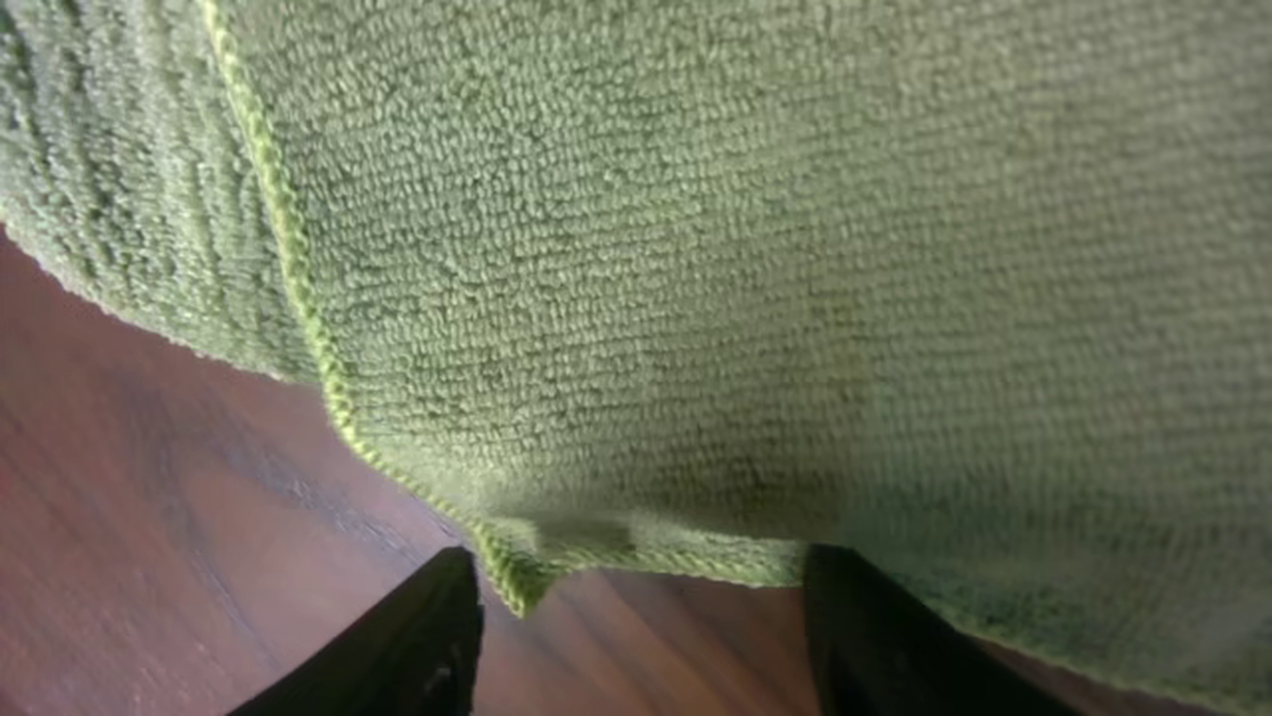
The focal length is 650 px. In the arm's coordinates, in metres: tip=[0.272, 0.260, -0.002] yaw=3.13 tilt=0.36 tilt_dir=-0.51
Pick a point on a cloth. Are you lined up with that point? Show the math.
Cloth: pixel (740, 279)
Going straight down, the gripper lands at: (638, 575)
Offset right in the picture ~ 0.014 m
Offset up in the picture ~ 0.047 m
Picture right, in the arm's axes = (cos(yaw), sin(yaw)) = (cos(3.13), sin(3.13)) = (-1.000, 0.012)
Picture up, in the arm's axes = (-sin(yaw), cos(yaw)) = (-0.012, -1.000)
Move = offset right * picture right + offset up * picture up = 0.014 * (-1.000, 0.012) + 0.047 * (-0.012, -1.000) = (-0.015, -0.047) m
Goal = tip + move = (0.272, 0.260) + (-0.015, -0.047) = (0.257, 0.213) m
Length of the move = sqrt((-0.015)**2 + (-0.047)**2) = 0.049 m
Lined up (within 0.02 m)? 0.049 >= 0.02, so no
